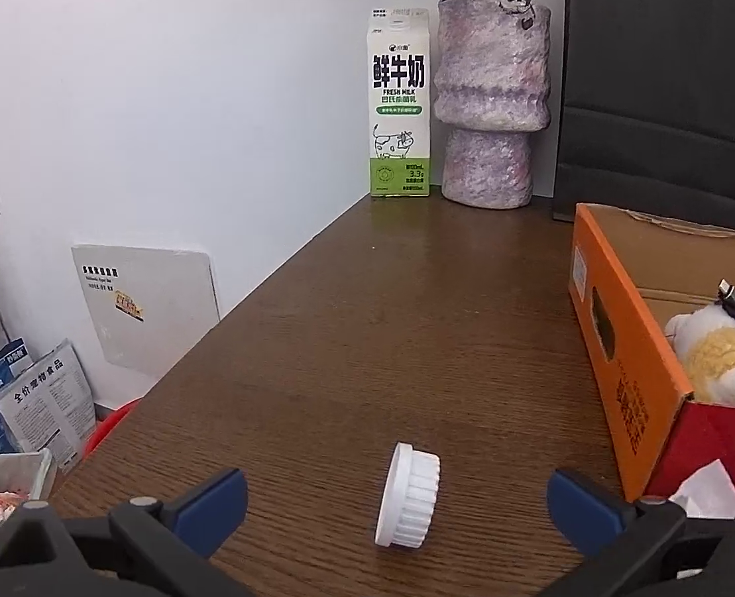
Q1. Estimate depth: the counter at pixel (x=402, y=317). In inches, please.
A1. I'd say 13.3 in.

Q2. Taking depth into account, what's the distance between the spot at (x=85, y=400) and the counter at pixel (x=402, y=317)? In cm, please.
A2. 125.4 cm

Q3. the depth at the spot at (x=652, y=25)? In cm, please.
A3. That's 39.3 cm.

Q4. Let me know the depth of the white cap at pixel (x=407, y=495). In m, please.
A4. It's roughly 0.161 m from the lens.

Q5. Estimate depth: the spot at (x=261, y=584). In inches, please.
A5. I'd say 6.5 in.

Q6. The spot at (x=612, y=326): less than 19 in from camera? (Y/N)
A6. Y

